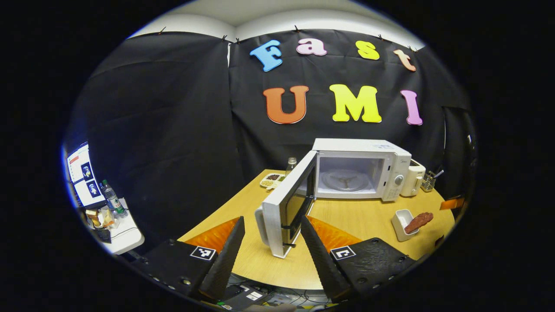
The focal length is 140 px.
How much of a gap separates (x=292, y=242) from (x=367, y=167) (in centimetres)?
53.4

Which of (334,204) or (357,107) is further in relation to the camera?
(357,107)

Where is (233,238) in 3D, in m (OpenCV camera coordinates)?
(-0.037, 0.079, 0.097)

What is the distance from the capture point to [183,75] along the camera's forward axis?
56.0 cm

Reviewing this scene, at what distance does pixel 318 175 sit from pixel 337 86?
69.3cm

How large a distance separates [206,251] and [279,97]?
94.4 cm

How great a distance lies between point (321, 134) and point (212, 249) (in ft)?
2.87

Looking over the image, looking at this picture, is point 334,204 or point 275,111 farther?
point 275,111

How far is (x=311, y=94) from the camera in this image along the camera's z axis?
0.79m

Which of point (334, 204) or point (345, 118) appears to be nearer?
point (334, 204)

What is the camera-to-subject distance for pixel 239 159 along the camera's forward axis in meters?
1.00

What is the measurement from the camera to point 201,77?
66.5 centimetres

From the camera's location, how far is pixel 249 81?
849mm

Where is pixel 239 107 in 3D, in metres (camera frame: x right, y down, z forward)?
(-0.265, -0.412, 0.907)

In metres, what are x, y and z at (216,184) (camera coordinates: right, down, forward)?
(-0.407, 0.206, 0.869)

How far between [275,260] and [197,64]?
1200 millimetres

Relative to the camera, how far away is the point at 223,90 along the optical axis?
0.82m

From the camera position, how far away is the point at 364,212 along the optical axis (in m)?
0.40

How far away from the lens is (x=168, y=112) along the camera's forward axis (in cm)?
56.3

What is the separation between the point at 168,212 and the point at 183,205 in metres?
0.13

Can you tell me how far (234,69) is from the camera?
83.5 cm

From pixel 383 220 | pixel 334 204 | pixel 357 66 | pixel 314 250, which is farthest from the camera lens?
pixel 357 66

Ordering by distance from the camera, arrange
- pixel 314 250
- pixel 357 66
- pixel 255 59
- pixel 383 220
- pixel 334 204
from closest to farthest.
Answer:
pixel 314 250 < pixel 383 220 < pixel 334 204 < pixel 357 66 < pixel 255 59
